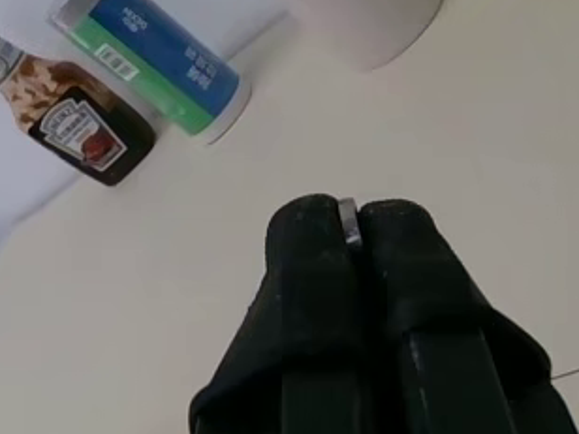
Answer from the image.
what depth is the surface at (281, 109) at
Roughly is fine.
536 millimeters.
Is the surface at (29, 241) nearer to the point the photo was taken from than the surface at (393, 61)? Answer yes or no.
No.
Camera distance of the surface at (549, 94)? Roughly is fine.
329 millimeters.
